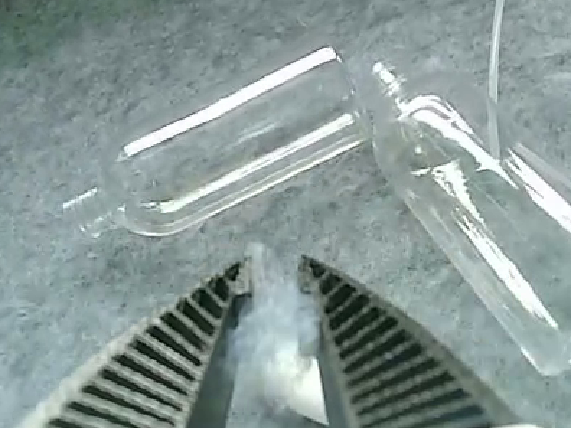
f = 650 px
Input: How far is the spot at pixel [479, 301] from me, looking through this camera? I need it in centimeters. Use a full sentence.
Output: The camera is separated from the spot at pixel [479, 301] by 20.6 cm.
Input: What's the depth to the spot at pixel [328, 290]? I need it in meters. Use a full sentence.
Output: The range from the camera to the spot at pixel [328, 290] is 0.118 m.
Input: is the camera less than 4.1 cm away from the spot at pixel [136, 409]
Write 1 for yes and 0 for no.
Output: 0
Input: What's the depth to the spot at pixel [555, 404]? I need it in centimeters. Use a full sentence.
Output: The spot at pixel [555, 404] sits 18.7 cm from the camera.
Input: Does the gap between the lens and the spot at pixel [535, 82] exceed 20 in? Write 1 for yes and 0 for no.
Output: 0
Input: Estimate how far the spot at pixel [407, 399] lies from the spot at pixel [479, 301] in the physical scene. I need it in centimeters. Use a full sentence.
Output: The actual distance between the spot at pixel [479, 301] and the spot at pixel [407, 399] is close to 12.4 cm.
